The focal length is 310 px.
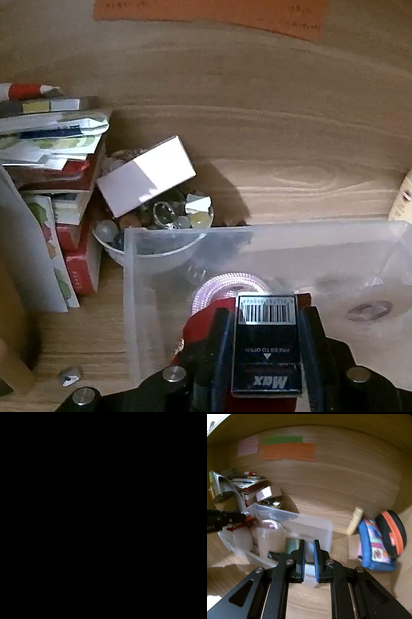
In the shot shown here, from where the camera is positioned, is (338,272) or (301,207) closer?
(338,272)

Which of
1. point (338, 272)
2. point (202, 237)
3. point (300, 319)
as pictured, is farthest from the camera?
point (338, 272)

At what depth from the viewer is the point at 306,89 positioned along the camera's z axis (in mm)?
279

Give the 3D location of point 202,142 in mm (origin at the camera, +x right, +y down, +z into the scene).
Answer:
(-5, -63, 297)

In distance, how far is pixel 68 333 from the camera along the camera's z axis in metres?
0.21

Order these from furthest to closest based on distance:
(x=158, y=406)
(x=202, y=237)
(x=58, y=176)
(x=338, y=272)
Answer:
(x=338, y=272) → (x=202, y=237) → (x=58, y=176) → (x=158, y=406)

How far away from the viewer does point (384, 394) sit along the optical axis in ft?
0.19

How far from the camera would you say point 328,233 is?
0.24 m

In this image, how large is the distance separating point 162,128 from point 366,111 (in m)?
0.22

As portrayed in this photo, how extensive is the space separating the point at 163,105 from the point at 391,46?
0.808 feet

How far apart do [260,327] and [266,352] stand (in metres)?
0.01

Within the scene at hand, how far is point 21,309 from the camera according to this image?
19.4 centimetres

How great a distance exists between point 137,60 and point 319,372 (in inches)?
10.32

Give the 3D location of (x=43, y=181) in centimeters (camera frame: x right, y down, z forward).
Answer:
(-10.5, -1.8, 17.6)

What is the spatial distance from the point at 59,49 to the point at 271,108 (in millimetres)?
210

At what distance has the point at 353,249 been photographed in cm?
25.5

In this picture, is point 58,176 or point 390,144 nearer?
point 58,176

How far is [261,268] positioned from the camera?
0.25 m

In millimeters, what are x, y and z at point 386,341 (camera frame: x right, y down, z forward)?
(87, 67, 120)

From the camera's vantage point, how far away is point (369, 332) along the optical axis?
0.404 feet

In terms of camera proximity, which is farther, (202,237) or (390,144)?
(390,144)

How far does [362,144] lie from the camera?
12.62 inches

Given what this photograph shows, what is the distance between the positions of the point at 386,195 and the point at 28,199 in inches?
16.28
